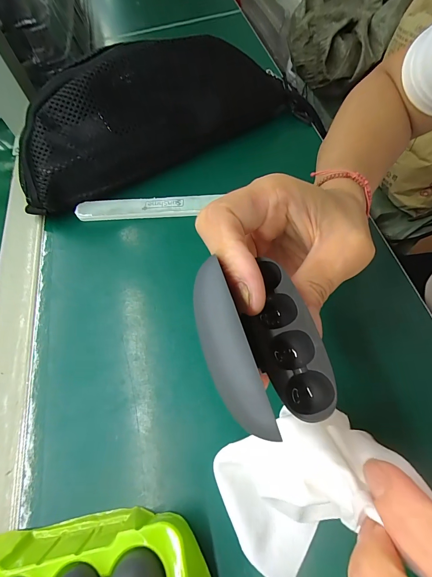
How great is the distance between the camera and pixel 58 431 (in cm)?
20.1

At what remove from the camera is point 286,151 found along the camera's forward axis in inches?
13.62

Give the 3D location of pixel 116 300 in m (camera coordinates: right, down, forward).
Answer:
(-0.083, 0.010, 0.247)

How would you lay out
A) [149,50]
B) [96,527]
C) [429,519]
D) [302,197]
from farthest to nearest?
[149,50], [96,527], [302,197], [429,519]

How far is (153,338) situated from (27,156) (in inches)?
7.53

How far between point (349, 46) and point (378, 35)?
8.3cm

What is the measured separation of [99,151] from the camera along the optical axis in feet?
0.874

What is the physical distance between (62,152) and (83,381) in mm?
193

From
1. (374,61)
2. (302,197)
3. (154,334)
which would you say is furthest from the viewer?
(374,61)

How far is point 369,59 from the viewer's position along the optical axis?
88.3cm

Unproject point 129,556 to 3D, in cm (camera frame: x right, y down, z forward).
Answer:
(-4.2, 12.9, 14.3)

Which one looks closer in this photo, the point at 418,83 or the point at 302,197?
the point at 302,197

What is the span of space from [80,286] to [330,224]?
0.675 feet

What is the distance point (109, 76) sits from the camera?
0.831ft

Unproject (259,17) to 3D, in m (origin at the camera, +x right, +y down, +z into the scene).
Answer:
(0.208, -1.285, 1.409)

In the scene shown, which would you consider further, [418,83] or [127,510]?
[418,83]

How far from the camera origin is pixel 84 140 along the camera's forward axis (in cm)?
25.9

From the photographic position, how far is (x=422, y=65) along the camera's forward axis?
238mm

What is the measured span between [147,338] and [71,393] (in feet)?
0.212

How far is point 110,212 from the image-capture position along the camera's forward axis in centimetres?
28.5

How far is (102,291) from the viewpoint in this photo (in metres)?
0.251

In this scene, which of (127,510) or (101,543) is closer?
(101,543)

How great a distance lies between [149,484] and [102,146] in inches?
10.56
